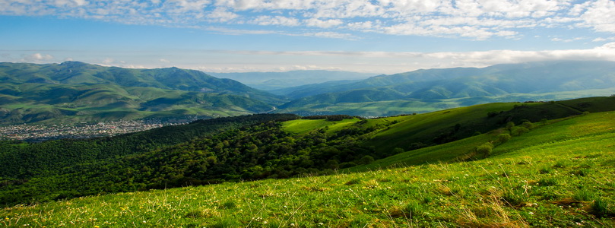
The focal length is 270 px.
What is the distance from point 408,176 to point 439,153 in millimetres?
25640

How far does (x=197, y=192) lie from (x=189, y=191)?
6.59 ft

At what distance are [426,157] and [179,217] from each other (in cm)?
3521

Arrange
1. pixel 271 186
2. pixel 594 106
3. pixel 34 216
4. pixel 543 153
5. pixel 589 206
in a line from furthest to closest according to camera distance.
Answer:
pixel 594 106, pixel 543 153, pixel 271 186, pixel 34 216, pixel 589 206

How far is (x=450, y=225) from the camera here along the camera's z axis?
24.5ft

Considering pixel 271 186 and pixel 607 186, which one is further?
pixel 271 186

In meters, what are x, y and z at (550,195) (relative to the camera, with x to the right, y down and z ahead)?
(8.31, 2.80, 9.34)

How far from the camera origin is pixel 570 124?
136 ft

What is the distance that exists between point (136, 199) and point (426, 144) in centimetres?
6151

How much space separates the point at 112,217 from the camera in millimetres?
11336

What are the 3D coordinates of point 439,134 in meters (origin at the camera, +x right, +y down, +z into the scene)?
(34.78, 5.33, 72.06)

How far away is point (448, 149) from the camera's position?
135 feet

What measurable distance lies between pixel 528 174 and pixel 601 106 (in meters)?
87.1

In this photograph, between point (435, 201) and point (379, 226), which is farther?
point (435, 201)

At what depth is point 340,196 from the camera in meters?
12.2

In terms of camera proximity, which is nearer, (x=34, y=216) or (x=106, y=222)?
(x=106, y=222)

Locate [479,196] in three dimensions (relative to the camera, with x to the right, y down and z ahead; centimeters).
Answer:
(606, 291, 962)

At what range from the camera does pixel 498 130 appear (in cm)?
4734

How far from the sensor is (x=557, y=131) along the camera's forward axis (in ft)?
124

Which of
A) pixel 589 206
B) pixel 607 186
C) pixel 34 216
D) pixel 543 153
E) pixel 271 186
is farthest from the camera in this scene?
pixel 543 153

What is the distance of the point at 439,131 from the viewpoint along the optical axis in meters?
74.6

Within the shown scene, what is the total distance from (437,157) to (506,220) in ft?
105

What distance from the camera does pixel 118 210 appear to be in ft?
42.8
